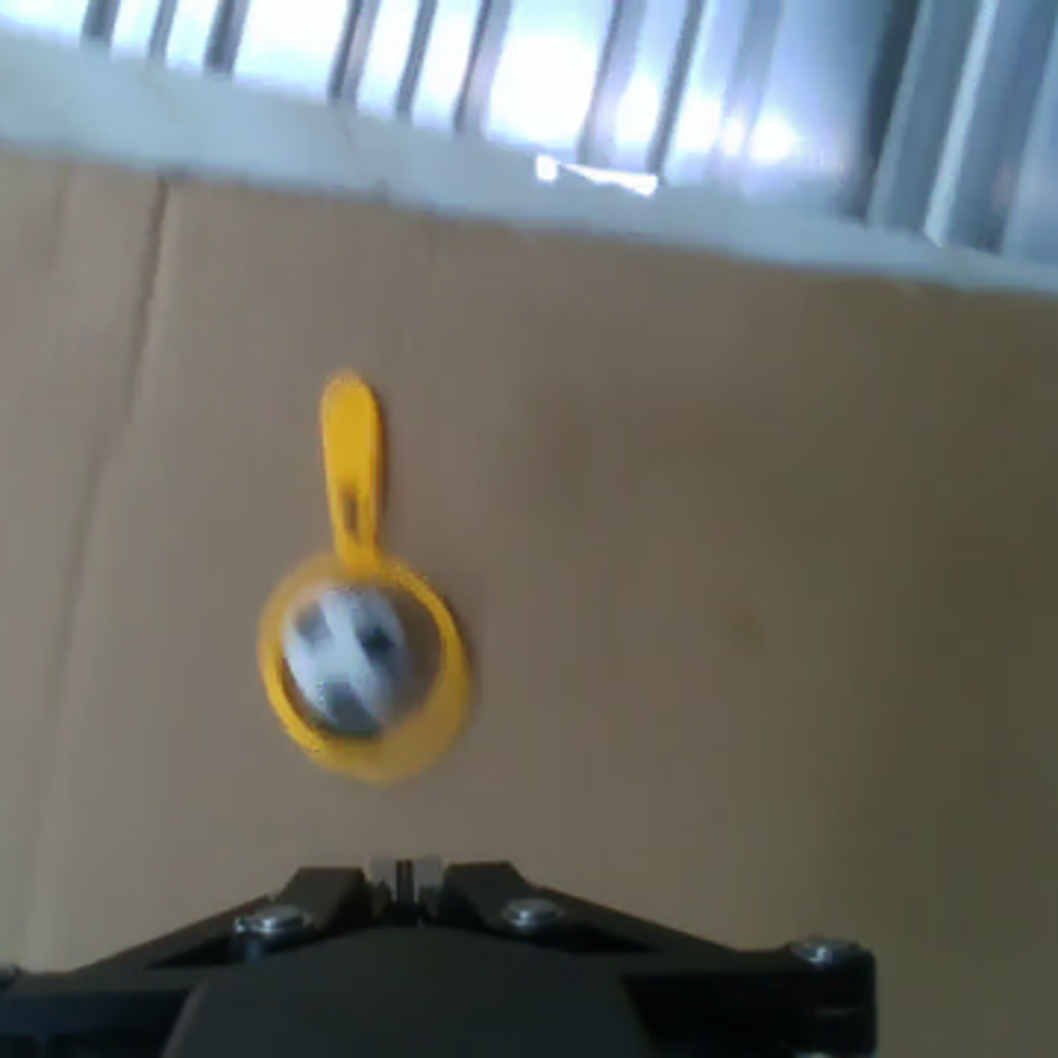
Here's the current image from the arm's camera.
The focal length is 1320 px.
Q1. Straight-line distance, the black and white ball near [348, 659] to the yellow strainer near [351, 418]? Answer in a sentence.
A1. It's about 7 cm.

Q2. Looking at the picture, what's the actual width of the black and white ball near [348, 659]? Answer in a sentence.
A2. It's about 3 cm across.

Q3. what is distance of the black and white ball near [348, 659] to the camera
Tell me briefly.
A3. Close to 37 cm.

